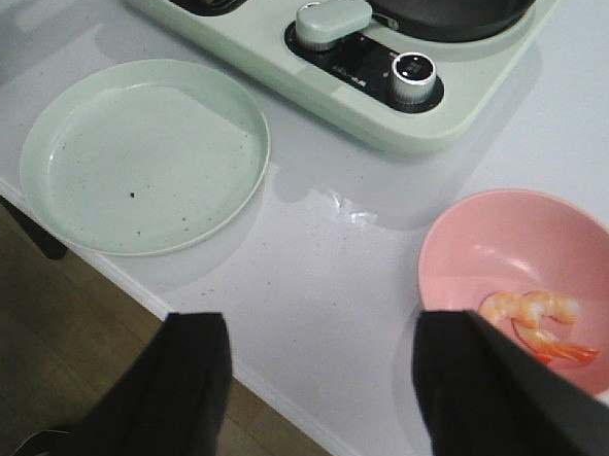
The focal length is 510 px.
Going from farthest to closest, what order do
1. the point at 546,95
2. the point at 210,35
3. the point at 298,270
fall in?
the point at 546,95 → the point at 210,35 → the point at 298,270

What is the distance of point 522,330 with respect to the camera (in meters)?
0.331

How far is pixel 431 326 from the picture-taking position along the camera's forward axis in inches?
4.05

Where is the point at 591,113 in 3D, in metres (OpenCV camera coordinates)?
(0.250, -0.100, 0.440)

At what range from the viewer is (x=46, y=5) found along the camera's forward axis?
1.622ft

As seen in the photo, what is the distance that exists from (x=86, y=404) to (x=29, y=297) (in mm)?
289

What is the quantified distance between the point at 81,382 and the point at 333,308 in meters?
0.920

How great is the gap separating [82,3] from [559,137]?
1.508 feet

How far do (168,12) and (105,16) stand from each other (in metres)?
0.105

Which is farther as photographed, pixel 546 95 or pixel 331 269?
pixel 546 95

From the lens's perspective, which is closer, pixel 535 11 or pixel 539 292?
pixel 539 292

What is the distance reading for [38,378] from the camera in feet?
3.575

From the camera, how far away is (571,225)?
1.082 ft

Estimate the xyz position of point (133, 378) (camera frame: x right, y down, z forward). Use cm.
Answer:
(-2.9, 2.6, 8.8)

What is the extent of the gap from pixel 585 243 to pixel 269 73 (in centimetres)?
25.4

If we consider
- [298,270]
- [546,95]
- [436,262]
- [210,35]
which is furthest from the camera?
[546,95]

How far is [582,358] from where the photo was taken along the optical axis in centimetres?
31.3

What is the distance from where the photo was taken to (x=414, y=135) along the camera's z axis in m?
0.351

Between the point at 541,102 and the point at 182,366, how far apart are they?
44.4 centimetres

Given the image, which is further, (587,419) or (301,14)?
(301,14)

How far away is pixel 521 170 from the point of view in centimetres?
41.0

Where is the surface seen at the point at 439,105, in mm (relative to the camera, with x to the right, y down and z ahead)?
(97, -88, 363)

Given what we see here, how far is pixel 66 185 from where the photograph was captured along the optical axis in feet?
1.277
